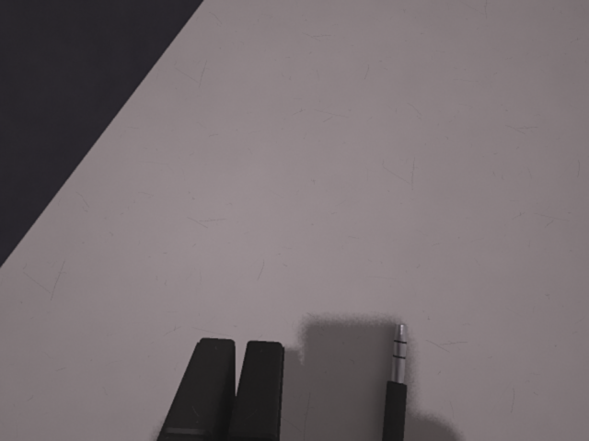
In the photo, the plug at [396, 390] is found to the right of the gripper.
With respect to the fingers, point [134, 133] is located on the left.
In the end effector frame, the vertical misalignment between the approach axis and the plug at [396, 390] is 73 mm down.
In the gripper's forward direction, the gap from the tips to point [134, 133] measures 146 mm.
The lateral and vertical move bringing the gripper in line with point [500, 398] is 121 mm to the right and 86 mm down.
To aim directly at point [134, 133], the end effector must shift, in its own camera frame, up.
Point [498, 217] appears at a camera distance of 202 mm.
